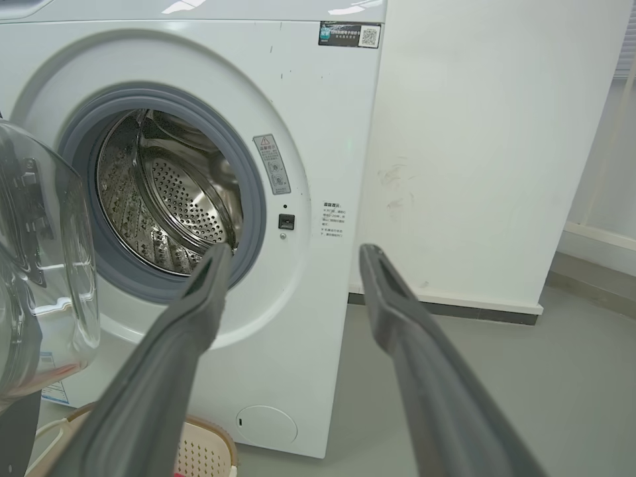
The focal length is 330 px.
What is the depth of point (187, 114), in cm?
43.4
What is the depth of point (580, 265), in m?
1.31
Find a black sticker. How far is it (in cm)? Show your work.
Position in the image: (349, 34)
Edge pixels: (318, 32), (380, 36)
Size in pixels = √((380 - 318)² + (36 - 32)²) = 62 px
True size ≈ 6.9 cm
Distance = focal length × true size / size in pixels = 330 × 6.9 / 62 = 36.7 cm
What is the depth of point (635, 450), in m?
0.66
